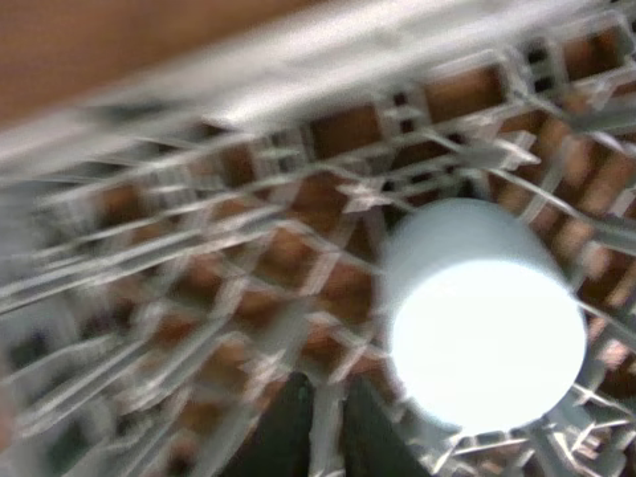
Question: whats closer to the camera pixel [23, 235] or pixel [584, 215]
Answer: pixel [584, 215]

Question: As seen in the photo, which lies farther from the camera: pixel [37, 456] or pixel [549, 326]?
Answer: pixel [37, 456]

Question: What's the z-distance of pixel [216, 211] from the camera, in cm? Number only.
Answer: 24.4

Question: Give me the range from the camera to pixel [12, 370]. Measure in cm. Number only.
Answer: 22.9

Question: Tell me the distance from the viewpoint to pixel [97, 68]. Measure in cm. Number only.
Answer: 25.7

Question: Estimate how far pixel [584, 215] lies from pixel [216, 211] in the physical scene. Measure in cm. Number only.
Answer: 19.6

